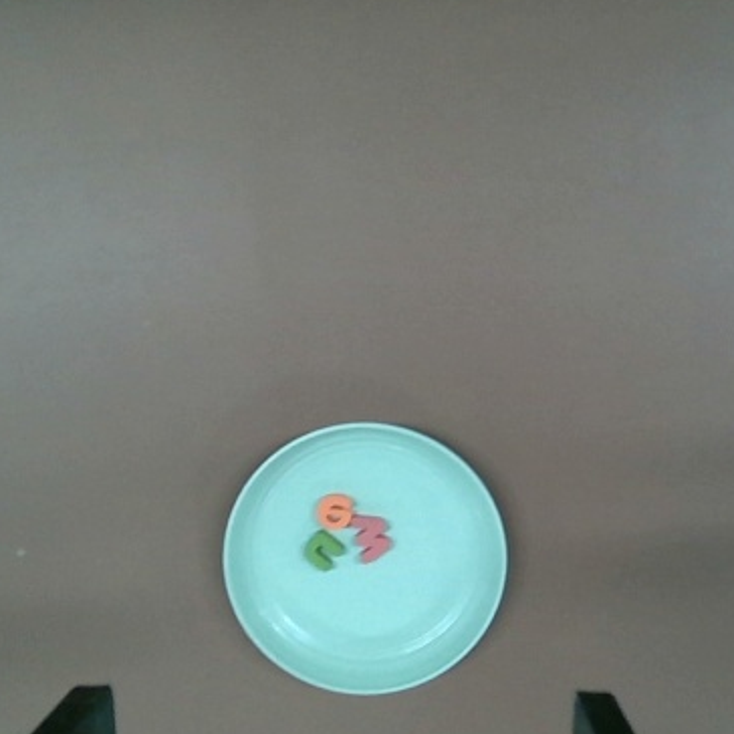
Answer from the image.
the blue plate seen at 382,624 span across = 19.9 cm.
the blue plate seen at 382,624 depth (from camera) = 57.5 cm.
